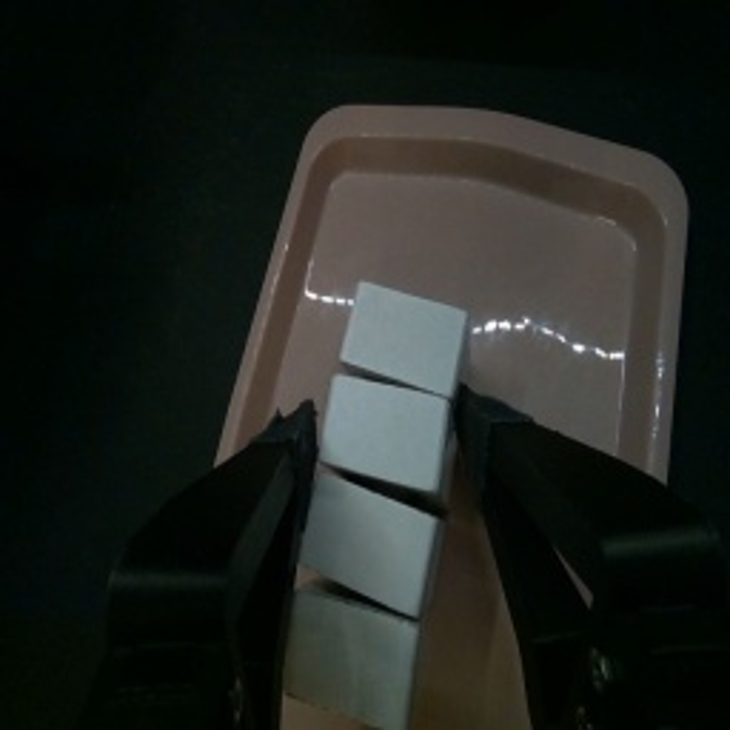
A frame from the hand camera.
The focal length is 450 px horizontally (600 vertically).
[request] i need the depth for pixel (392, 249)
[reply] ~17.5 cm
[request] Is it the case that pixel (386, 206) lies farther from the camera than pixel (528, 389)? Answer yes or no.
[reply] yes
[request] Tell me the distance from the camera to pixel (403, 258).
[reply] ~17.3 cm
